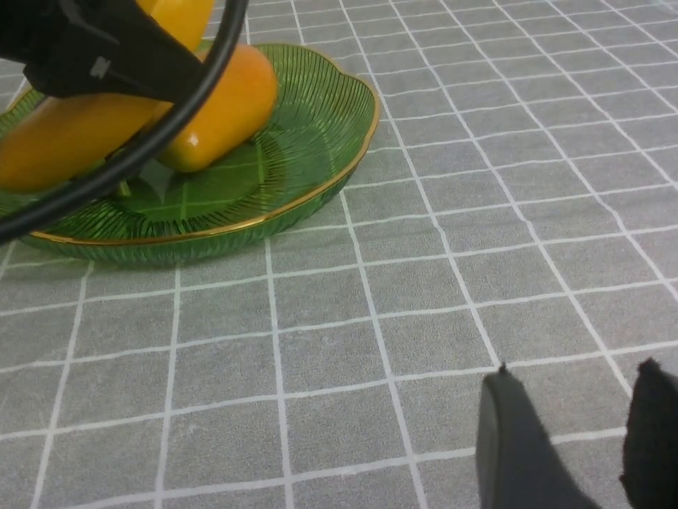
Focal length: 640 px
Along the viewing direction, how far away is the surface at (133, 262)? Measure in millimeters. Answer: The depth is 322 millimeters.
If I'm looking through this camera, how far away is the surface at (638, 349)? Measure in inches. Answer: 11.3 inches.
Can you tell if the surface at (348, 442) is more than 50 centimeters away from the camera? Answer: nope
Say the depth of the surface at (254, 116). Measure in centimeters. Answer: 41.4 centimeters, roughly.
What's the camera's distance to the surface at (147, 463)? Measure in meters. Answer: It's about 0.252 meters away.
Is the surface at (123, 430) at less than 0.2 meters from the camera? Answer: nope
